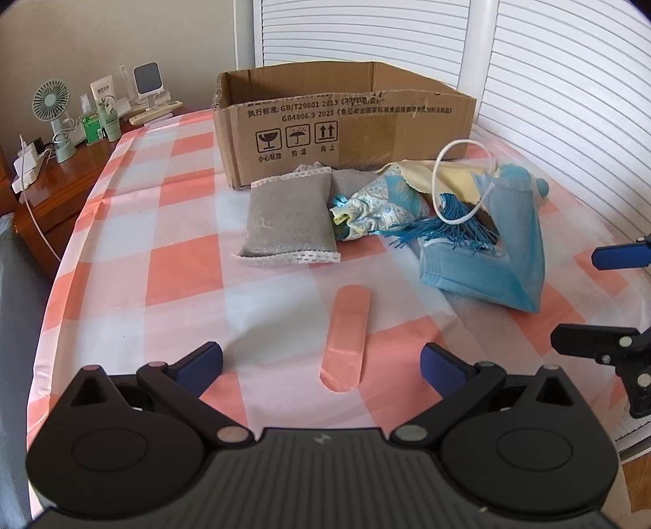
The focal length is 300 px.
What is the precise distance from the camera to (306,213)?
7.48 inches

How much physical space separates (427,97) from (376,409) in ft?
0.80

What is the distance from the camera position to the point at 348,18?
20.09 inches

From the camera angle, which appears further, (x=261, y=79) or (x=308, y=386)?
(x=261, y=79)

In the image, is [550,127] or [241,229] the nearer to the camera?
[241,229]

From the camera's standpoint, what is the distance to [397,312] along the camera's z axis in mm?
166

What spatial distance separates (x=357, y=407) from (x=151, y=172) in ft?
0.97

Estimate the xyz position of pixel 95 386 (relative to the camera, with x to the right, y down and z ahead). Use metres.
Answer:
(-0.070, 0.035, 0.070)

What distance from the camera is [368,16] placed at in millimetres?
474

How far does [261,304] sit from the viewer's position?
169 millimetres

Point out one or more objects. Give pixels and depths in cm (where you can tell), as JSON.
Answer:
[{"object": "blue tassel", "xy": [452, 232], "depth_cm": 18.5}, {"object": "cardboard box", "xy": [346, 121], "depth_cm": 22.2}, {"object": "pink band-aid", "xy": [346, 337]}]

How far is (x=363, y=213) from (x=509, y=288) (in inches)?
3.99

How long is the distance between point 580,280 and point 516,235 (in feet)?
0.39

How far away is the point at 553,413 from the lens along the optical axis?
5.4 cm

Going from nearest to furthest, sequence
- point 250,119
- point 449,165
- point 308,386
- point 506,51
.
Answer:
point 308,386, point 250,119, point 449,165, point 506,51

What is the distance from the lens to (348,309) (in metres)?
0.17

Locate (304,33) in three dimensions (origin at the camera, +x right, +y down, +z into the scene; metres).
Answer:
(-0.049, -0.636, 0.624)

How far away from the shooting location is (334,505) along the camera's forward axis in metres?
0.04
